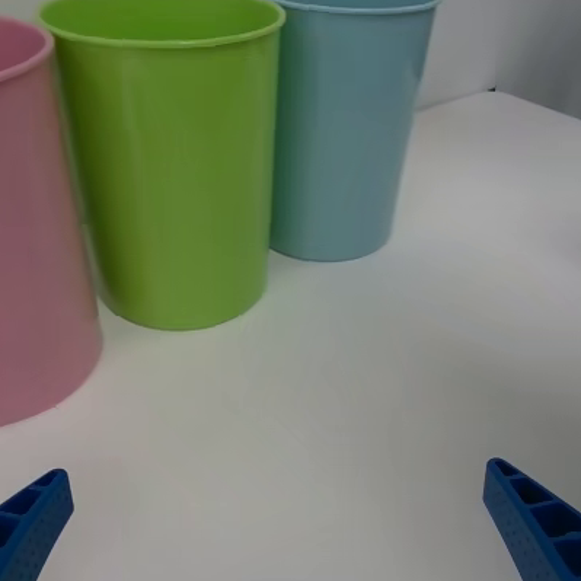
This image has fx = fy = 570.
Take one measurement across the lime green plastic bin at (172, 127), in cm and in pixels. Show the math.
Physical span ≈ 13.7 cm
Opposite edges: (76, 157), (271, 157)
Span in the image = 271 - 76 = 195 px
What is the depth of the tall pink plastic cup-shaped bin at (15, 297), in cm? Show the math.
Physical span ≈ 25.3 cm
Opposite edges: (18, 22), (18, 418)
Span in the image = 418 - 22 = 396 px
Distance = focal length · physical span / span in the image = 570 · 25.3 / 396 = 36.4 cm
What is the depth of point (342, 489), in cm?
35.3
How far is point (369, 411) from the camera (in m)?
0.41
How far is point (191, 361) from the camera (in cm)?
44.0
